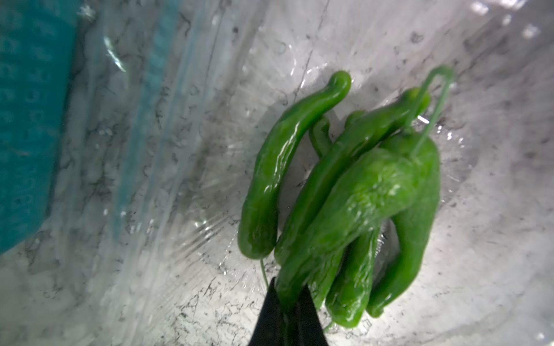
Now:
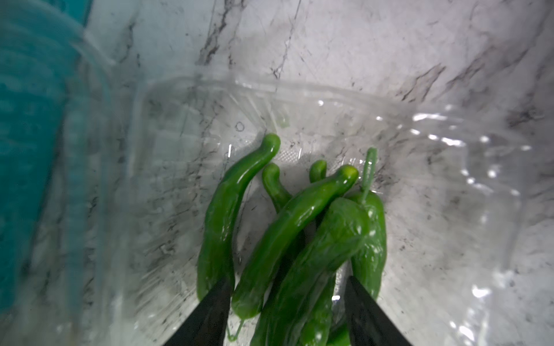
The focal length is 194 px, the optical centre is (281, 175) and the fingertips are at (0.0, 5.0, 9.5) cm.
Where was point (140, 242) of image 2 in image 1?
[167, 176]
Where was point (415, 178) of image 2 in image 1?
[486, 122]
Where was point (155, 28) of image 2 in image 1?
out of view
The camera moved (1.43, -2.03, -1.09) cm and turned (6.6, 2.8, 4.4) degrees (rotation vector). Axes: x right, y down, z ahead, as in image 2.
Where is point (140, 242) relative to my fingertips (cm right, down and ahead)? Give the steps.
In image 1: (167, 176)
Lens distortion: small, but non-square pixels can throw off triangulation
Estimated depth ≈ 12.3 cm
Right of the camera ≈ -9.0 cm
Down from the camera ≈ 4.0 cm
Offset = (right, down, depth) - fingertips = (-9.0, 4.0, 12.3) - (0.0, 5.0, 9.5) = (-9.0, -1.0, 2.8) cm
Is that point where the fingertips would close? no
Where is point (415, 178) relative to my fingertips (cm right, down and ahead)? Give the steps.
In image 1: (486, 122)
Lens distortion: small
With the camera's turn undone = (486, 122) rotated by (-6.6, -2.8, -4.4) degrees = (458, 133)
Parallax in y = 133 - 178 = -45 px
Pixels from centre = 133 - 175 = -42 px
Depth = (focal length × move down - pixels from centre × move ahead) / parallax = (194 × (-2.03) - (-42) × (-1.09)) / (-45) = (-393.82 - 45.78) / (-45) = -439.6 / (-45) = 9.8 cm
Right of the camera = (x - centre x) × depth / focal length = (415 - 281) × 9.8 / 194 = 6.8 cm
Down from the camera = (y - centre y) × depth / focal length = (178 - 175) × 9.8 / 194 = 0.2 cm
Offset = (right, down, depth) - fingertips = (6.8, 0.2, 9.8) - (0.0, 5.0, 9.5) = (6.8, -4.8, 0.3) cm
Is that point where the fingertips would close? no
